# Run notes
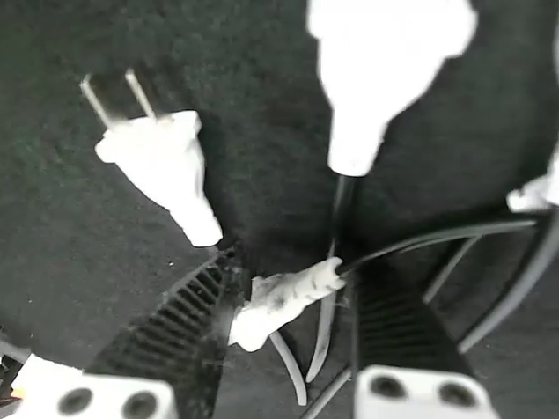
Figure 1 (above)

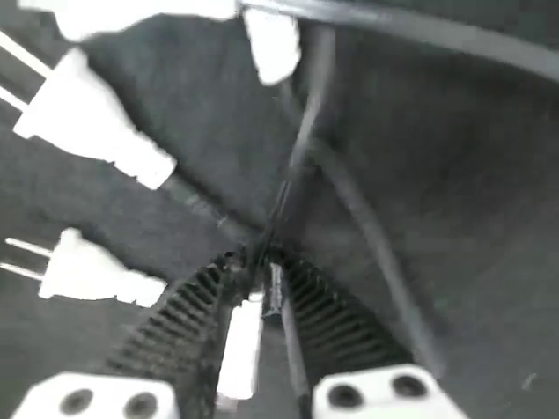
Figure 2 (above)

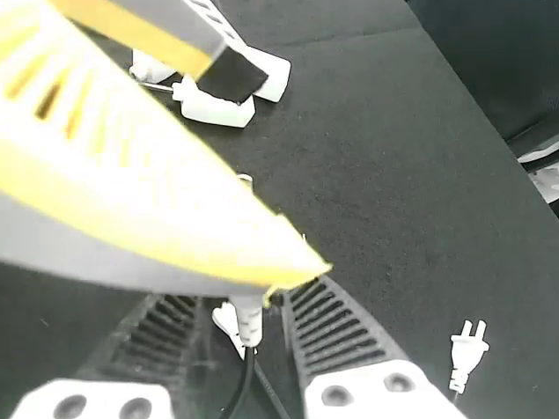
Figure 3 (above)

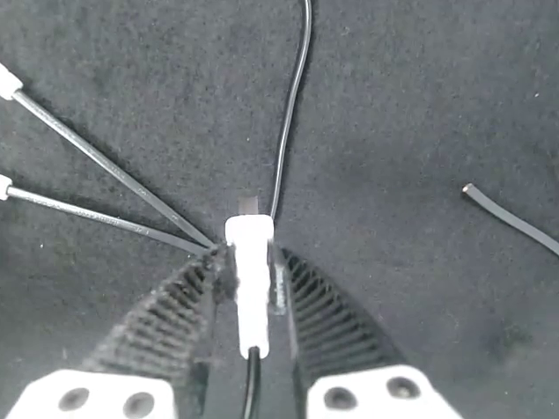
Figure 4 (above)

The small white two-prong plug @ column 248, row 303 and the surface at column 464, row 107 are 13 centimeters apart.
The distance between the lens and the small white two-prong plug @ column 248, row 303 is 12 centimeters.
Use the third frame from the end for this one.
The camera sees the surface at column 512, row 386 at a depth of 18 centimeters.
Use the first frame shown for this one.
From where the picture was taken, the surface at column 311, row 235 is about 12 centimeters away.
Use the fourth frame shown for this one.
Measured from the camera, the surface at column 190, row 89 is 17 centimeters away.
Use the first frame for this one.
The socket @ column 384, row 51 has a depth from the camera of 7 centimeters.
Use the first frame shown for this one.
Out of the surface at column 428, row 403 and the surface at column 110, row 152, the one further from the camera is the surface at column 110, row 152.
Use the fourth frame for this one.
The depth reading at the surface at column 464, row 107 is 18 centimeters.
